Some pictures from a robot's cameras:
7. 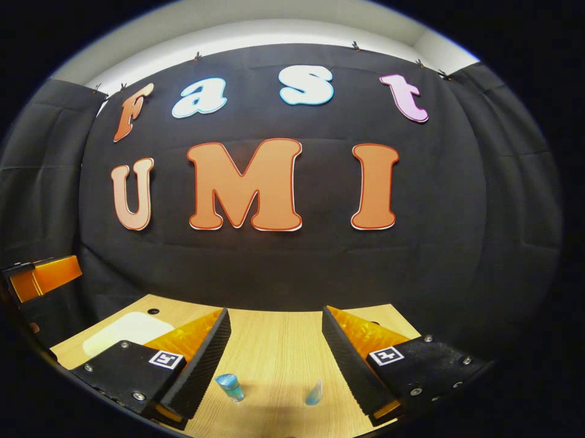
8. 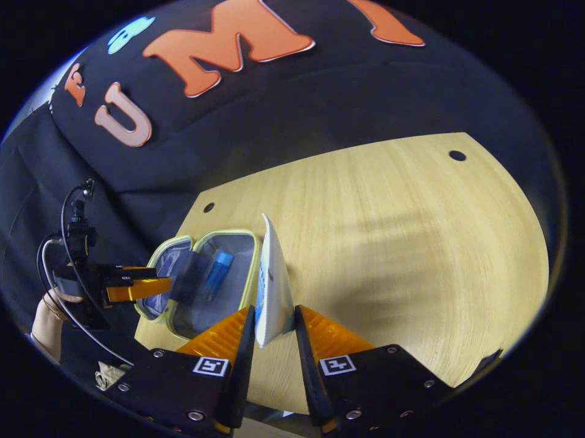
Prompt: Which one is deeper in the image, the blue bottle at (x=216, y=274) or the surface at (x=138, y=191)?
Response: Looking at the surface at (x=138, y=191) and the blue bottle at (x=216, y=274), the one further back is the surface at (x=138, y=191).

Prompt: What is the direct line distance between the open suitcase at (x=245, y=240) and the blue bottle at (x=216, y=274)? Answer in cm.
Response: The Euclidean distance from the open suitcase at (x=245, y=240) to the blue bottle at (x=216, y=274) measures 11.9 centimeters.

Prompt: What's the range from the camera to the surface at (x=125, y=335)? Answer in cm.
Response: The image puts the surface at (x=125, y=335) at a depth of 68.0 centimeters.

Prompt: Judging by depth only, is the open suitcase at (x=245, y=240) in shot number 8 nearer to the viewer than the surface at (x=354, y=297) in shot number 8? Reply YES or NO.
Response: NO.

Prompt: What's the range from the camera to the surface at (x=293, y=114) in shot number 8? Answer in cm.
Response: From where the picture was taken, the surface at (x=293, y=114) in shot number 8 is about 44.8 centimeters away.

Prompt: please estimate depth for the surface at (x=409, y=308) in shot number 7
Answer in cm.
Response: The camera is separated from the surface at (x=409, y=308) in shot number 7 by 63.3 centimeters.

